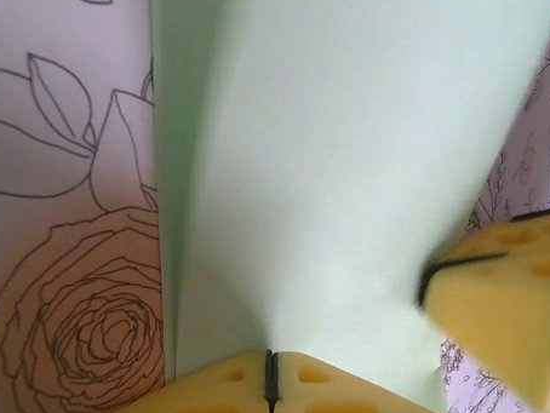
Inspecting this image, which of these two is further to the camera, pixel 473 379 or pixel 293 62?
pixel 473 379

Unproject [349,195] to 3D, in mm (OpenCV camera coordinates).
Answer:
(16, -2, 100)

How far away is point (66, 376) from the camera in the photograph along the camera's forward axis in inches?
2.57

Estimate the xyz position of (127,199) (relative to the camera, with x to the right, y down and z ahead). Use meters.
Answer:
(-0.021, -0.001, 0.066)

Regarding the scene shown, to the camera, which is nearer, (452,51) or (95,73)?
(95,73)

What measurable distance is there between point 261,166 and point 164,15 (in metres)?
0.029

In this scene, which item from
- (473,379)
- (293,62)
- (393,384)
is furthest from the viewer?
(473,379)

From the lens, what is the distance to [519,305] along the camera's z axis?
4.51 inches

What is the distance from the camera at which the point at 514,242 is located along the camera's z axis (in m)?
0.142

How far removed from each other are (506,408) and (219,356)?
20.7 centimetres

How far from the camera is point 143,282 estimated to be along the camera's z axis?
0.232 feet

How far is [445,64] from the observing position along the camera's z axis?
11.2 centimetres

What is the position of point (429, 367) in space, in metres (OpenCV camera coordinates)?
(0.050, 0.052, 0.154)

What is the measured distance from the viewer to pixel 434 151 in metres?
0.120

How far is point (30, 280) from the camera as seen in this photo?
5.9cm

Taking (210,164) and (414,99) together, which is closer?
(210,164)

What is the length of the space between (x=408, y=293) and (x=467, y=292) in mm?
15

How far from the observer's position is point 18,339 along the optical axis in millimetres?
59

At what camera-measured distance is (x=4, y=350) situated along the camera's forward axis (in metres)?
0.058

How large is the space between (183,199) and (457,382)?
0.148 metres

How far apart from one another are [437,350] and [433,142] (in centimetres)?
7.5

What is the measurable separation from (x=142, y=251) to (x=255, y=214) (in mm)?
22

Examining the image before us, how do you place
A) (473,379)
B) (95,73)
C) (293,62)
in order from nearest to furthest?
(95,73)
(293,62)
(473,379)
